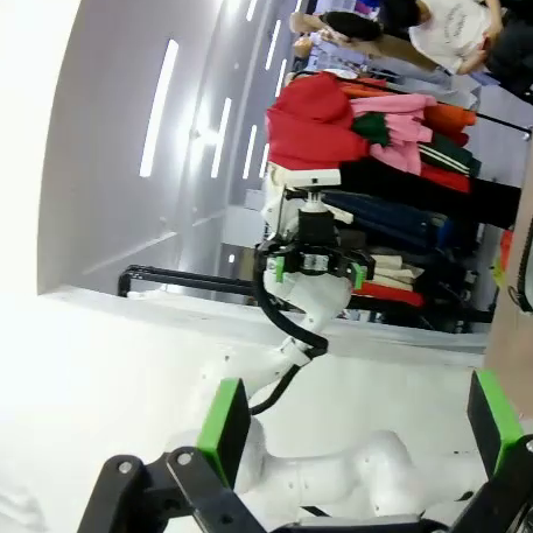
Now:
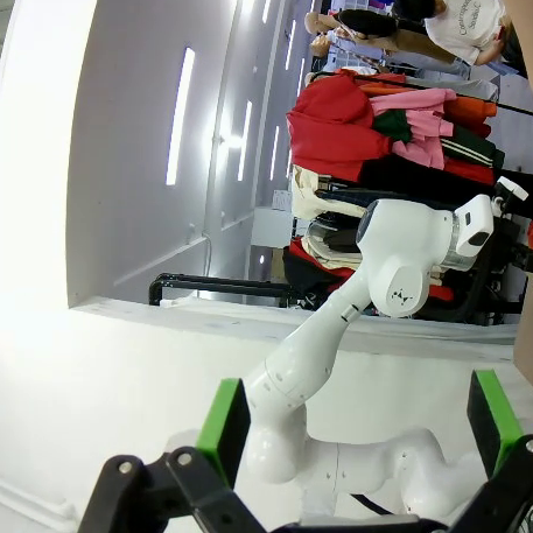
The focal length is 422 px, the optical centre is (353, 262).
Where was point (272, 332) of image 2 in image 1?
[241, 330]
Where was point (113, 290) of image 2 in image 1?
[82, 280]
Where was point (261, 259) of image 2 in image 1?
[231, 258]
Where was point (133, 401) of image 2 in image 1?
[98, 394]
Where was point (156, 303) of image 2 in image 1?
[125, 295]
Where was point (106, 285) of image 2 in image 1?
[75, 274]
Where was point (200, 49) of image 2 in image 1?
[182, 42]
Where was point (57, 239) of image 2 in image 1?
[29, 225]
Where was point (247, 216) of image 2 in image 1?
[219, 213]
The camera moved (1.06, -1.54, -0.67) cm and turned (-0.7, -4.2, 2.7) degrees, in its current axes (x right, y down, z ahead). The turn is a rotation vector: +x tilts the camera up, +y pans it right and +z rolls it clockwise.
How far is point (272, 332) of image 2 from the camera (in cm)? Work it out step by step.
In image 1: (241, 330)
Lens distortion: small
Corrected for the turn = (241, 330) rotated by (0.7, 4.2, -2.7) degrees = (277, 328)
Shift in x = 277 − 272 = 5 px, too small to triangulate
Depth by eye ≈ 196.3 cm
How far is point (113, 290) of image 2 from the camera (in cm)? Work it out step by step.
In image 1: (82, 280)
Lens distortion: too large to triangulate
Depth by eye ≈ 228.3 cm
